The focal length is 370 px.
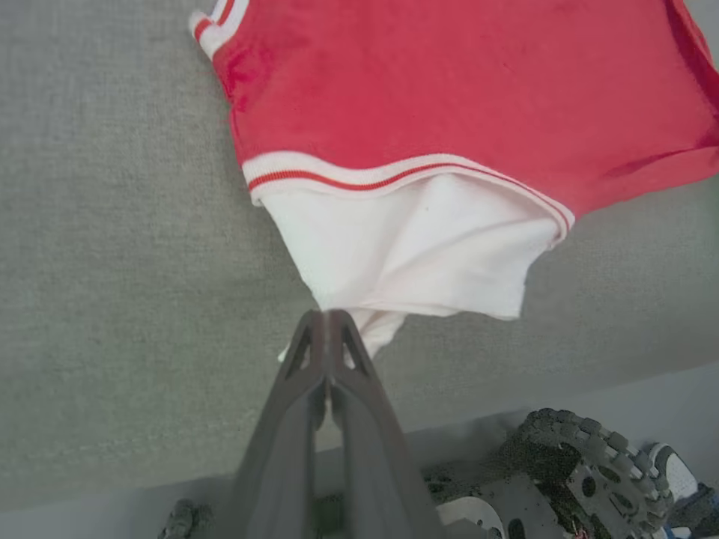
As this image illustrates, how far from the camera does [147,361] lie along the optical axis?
0.162 meters

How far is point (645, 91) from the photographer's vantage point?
0.265 m

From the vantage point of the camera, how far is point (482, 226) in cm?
18.2

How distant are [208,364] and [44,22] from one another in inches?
7.09

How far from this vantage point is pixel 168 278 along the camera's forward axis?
163mm

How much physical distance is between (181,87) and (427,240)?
0.137 metres

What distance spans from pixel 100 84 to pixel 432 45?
6.76 inches

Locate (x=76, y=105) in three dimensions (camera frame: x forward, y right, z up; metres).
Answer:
(0.153, -0.127, 0.074)

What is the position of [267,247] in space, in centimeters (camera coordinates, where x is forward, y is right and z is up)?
(18.0, -4.5, 1.1)

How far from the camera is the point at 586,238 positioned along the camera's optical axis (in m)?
0.255

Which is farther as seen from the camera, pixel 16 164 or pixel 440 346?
pixel 440 346

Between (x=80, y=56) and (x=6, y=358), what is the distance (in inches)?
5.49

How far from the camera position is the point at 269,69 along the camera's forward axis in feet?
0.559

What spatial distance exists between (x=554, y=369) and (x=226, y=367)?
0.205 metres

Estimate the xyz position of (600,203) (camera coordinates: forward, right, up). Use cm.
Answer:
(24.6, 15.6, 4.3)

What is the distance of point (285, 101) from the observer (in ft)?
0.561

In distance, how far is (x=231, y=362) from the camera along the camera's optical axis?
0.577 ft

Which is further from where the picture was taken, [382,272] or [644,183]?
[644,183]

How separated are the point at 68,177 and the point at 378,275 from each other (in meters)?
0.142

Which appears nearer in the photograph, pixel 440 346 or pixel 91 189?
pixel 91 189

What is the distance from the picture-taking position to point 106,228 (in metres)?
0.152
